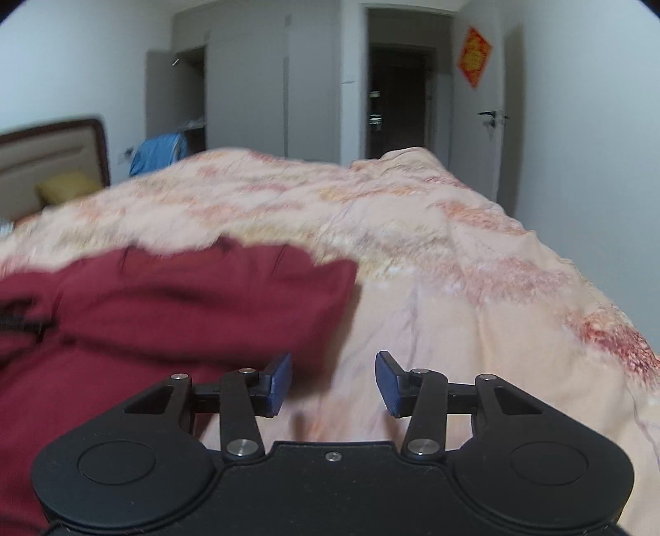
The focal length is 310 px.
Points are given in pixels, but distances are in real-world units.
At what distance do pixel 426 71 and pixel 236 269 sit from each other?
14.022 feet

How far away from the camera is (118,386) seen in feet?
0.554

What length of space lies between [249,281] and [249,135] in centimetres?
275.8

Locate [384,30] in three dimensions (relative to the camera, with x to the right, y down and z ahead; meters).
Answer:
(0.574, -2.934, 2.646)

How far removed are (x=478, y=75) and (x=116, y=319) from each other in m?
2.476

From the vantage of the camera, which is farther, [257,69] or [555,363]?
[257,69]

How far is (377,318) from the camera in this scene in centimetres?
25.5

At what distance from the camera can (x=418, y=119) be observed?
143.12 inches

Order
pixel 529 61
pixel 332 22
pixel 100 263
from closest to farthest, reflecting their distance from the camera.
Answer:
pixel 100 263 → pixel 529 61 → pixel 332 22

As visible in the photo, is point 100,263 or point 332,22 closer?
point 100,263

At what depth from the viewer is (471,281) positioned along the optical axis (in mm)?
294

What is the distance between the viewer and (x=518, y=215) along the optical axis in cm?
202.3

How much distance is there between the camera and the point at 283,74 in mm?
2275

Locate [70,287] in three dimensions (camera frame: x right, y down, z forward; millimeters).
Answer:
(-344, 3, 296)

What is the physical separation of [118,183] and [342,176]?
88.46 inches

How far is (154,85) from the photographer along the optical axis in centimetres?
216.8

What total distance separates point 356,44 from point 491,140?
4.768ft

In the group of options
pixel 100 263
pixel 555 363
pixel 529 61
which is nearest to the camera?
pixel 555 363

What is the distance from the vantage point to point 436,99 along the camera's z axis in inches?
127.66

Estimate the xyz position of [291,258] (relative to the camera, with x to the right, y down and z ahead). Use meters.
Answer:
(-0.044, -0.026, 0.314)

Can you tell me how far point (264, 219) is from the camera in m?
0.517

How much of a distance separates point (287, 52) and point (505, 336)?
9.610 ft

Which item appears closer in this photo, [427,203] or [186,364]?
[186,364]
